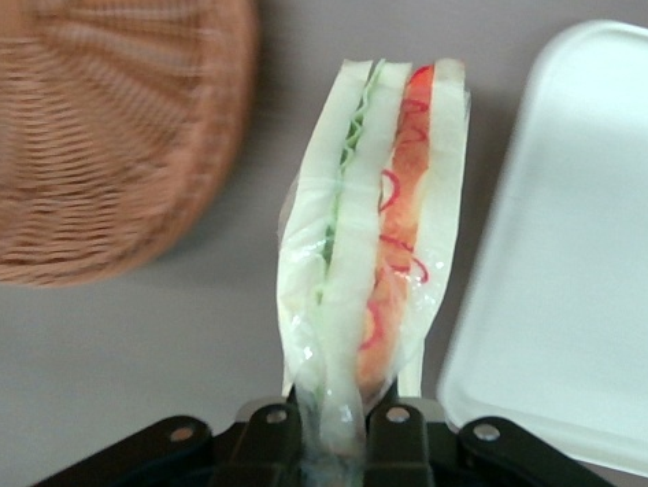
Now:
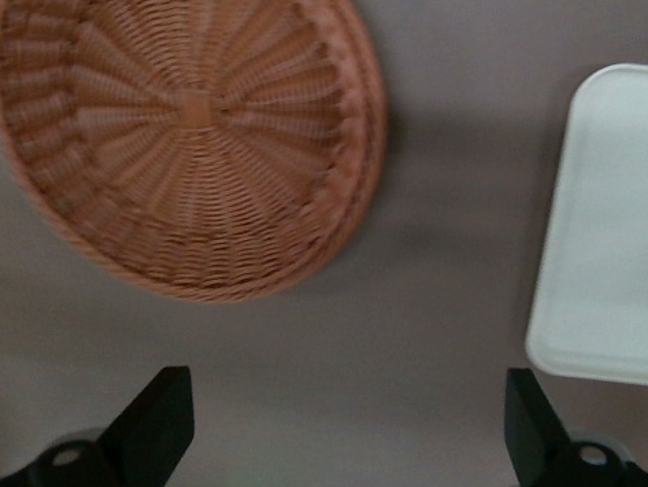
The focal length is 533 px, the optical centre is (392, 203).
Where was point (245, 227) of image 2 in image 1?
[78, 186]
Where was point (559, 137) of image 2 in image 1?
[514, 119]
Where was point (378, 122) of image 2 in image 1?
[243, 58]
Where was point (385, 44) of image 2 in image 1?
out of view
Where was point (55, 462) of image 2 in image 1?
on the gripper
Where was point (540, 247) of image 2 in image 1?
[472, 264]
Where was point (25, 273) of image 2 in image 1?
out of view
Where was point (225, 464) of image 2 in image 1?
hidden
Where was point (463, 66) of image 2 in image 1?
out of view
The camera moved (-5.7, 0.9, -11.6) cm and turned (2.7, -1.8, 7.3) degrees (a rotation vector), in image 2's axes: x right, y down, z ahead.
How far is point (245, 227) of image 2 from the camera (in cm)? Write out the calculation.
In image 1: (78, 186)
Lens distortion: small
Without the rotation = (78, 186) rotated by (-2.7, 1.8, -7.3) degrees = (102, 249)
Parallax in x = 102 − 245 = -143 px
Pixels from centre = 102 − 392 = -290 px
Depth = (focal length × move right − pixels from centre × move ahead) ÷ parallax = (533 × (-5.7) − (-290) × (-11.6)) ÷ (-143) = (-3038.1 − 3364) ÷ (-143) = -6402.1 ÷ (-143) = 44.8 cm
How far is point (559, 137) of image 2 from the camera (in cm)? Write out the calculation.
In image 1: (514, 119)
Lens distortion: small
Without the rotation = (514, 119) rotated by (-2.7, 1.8, -7.3) degrees = (521, 128)
Parallax in x = 521 − 559 = -38 px
Pixels from centre = 521 − 392 = 129 px
Depth = (focal length × move right − pixels from centre × move ahead) ÷ parallax = (533 × (-5.7) − 129 × (-11.6)) ÷ (-38) = (-3038.1 − (-1496.4)) ÷ (-38) = -1541.7 ÷ (-38) = 40.6 cm
